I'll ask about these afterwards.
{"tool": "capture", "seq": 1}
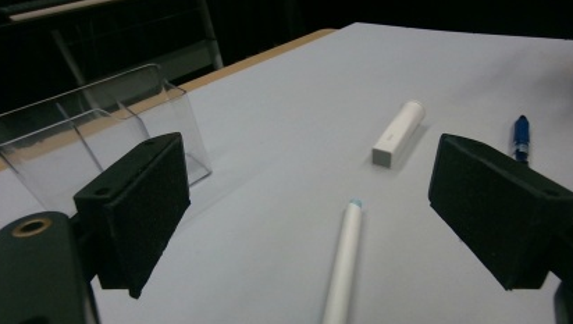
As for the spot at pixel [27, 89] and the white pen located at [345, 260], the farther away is the spot at pixel [27, 89].
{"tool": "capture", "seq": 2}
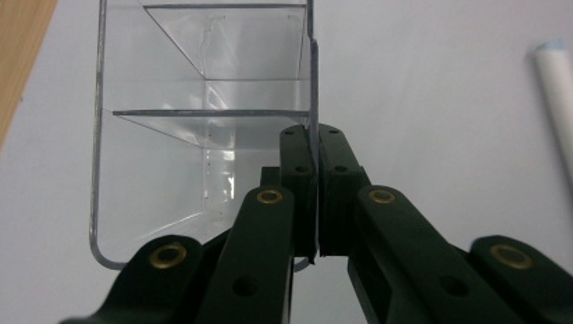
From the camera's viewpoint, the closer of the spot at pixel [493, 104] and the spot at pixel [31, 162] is the spot at pixel [493, 104].
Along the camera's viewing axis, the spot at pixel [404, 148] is 179 mm out.
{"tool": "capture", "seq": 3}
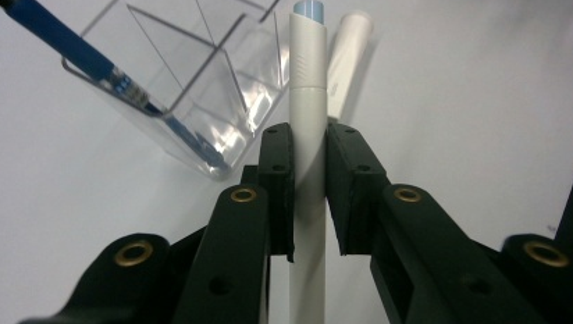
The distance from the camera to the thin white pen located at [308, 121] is 92 mm.
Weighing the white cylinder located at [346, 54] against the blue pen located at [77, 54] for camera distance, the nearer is the blue pen.
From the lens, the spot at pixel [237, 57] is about 146 mm away.
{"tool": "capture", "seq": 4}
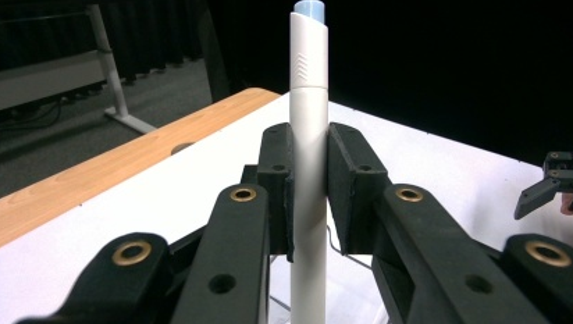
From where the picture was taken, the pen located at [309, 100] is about 94 mm away.
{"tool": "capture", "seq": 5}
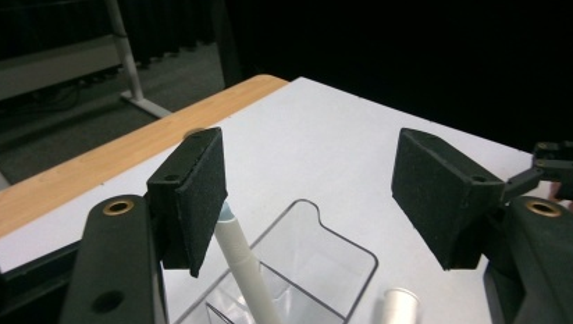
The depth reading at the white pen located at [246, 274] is 149 mm.
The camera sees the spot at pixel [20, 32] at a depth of 1495 mm.
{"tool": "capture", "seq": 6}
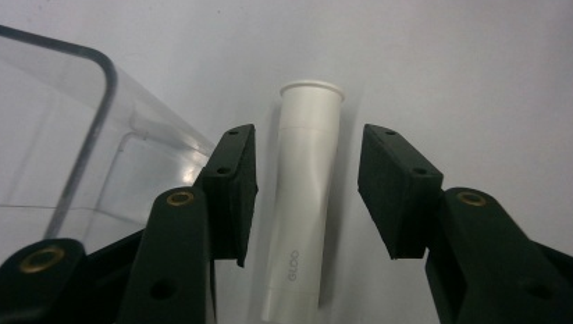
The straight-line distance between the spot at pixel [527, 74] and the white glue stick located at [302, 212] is 118 mm.
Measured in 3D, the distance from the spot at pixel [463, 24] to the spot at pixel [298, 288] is 138 mm.
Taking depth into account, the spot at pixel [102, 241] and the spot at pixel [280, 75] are 112 mm apart.
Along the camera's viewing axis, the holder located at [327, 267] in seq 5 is 275 mm out.
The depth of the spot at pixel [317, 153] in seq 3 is 95 mm.
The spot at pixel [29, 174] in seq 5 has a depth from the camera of 1266 mm.
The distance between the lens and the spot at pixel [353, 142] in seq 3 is 92 mm.
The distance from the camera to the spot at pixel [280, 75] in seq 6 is 144 mm.
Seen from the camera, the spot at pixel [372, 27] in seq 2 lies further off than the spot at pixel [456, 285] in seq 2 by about 139 mm.
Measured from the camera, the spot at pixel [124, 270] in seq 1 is 67 mm away.
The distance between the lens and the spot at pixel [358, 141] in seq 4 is 95 mm.
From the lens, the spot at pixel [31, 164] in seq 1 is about 199 mm away.
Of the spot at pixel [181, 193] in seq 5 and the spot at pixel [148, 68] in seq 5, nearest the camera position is the spot at pixel [181, 193] in seq 5.
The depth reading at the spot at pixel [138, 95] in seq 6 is 149 mm.
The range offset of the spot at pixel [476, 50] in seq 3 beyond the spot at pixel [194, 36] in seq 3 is 98 mm.
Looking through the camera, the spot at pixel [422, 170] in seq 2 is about 176 mm away.
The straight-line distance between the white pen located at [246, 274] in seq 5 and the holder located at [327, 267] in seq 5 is 144 mm.
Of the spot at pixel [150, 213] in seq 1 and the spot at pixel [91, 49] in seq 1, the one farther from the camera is the spot at pixel [91, 49] in seq 1.
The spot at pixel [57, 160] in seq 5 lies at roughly 1344 mm from the camera.
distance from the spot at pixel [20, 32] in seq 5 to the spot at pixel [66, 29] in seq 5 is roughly 201 mm
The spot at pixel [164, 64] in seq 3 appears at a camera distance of 191 mm.
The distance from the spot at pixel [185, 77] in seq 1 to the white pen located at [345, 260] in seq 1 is 2304 mm.
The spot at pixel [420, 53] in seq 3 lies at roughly 242 mm from the camera.
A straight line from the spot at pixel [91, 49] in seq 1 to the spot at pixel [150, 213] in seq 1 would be 2005 mm long.
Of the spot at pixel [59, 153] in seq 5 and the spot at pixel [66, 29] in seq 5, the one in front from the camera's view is the spot at pixel [59, 153] in seq 5.
